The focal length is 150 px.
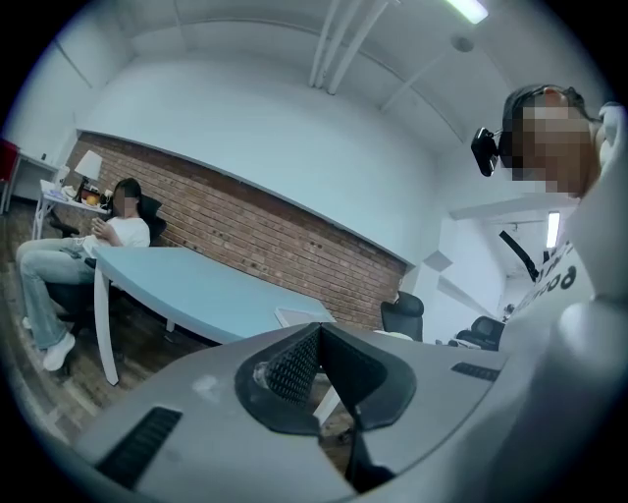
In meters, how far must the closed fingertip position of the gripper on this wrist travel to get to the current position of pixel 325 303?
1.290

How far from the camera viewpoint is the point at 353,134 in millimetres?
1240

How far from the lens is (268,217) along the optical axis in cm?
117.8

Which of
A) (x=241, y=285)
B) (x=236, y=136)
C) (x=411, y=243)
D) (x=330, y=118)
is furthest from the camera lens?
(x=411, y=243)

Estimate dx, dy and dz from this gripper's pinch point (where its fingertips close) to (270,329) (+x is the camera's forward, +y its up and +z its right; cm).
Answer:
(38.1, -23.0, -17.6)

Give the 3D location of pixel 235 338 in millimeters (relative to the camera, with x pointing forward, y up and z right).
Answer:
(376, -260, -242)

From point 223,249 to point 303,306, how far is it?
778mm

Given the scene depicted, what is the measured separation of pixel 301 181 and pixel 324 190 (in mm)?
197

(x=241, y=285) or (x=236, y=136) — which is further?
(x=236, y=136)

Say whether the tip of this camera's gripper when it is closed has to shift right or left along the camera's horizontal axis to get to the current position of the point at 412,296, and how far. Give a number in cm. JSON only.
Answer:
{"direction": "right", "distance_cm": 77.6}

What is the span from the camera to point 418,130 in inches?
55.11

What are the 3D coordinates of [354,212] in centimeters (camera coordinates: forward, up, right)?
(124.4, 33.9, 33.0)

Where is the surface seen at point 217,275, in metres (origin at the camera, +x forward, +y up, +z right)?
(0.779, -0.141, -0.587)

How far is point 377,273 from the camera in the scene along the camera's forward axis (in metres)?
1.486

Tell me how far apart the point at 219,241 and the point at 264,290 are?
1.885 ft

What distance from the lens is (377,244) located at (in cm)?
132.4

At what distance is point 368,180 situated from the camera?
4.214 feet

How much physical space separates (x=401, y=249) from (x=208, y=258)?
5.793ft

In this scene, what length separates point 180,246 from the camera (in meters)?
0.968

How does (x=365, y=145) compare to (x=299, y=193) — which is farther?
(x=365, y=145)

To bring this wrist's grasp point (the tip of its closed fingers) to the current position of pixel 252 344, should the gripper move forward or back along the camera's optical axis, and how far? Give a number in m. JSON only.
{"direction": "back", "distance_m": 0.037}

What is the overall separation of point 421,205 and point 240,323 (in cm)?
198.8

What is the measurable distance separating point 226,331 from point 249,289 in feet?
1.544

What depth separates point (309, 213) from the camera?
1275 mm

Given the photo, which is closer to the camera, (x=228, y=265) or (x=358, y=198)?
(x=228, y=265)

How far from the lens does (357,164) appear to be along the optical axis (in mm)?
1252

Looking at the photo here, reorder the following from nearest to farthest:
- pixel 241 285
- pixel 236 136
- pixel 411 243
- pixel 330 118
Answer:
pixel 241 285
pixel 236 136
pixel 330 118
pixel 411 243
